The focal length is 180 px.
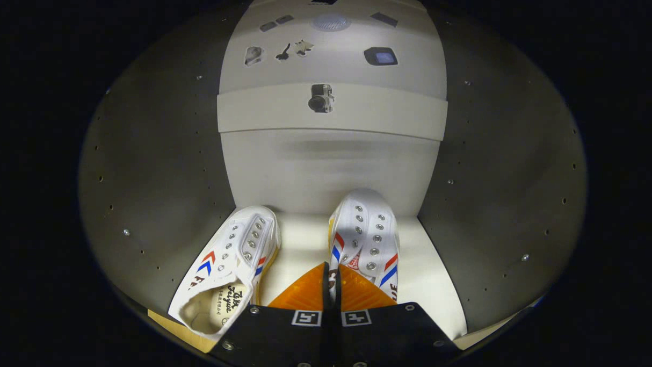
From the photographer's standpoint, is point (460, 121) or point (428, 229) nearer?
point (460, 121)

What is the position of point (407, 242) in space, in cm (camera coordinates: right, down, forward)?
(12.6, 10.3, 23.6)

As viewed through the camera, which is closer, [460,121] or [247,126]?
[460,121]

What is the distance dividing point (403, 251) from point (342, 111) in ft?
0.785

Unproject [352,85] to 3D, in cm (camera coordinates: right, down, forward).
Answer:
(3.4, -14.9, 19.8)

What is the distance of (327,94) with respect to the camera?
0.676 ft

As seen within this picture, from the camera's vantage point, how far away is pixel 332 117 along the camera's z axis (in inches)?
8.68

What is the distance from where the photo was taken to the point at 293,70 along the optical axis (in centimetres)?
19.5

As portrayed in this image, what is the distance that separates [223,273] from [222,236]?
0.073 meters

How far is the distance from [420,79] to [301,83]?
0.552 feet

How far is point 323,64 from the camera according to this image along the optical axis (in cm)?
18.9

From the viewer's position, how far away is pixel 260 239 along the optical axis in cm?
18.3

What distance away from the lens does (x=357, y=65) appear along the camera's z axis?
0.186 m

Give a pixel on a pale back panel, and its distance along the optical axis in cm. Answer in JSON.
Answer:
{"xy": [328, 168], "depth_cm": 25.6}

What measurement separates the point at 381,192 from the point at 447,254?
15.0 centimetres

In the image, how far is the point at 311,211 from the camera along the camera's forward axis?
0.982 ft

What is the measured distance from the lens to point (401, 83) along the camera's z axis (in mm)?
188
